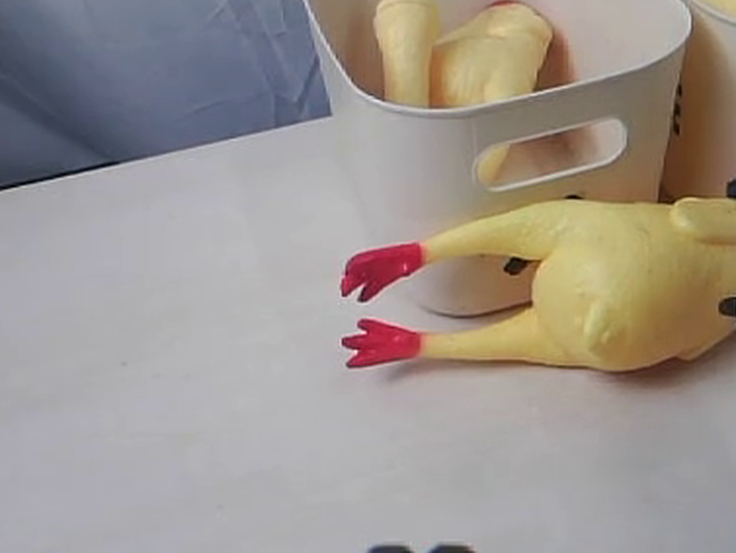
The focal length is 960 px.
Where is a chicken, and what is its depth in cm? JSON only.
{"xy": [635, 278], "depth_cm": 45.0}
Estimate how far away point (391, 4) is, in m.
0.556
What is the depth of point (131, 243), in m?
0.633
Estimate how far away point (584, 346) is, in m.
0.466
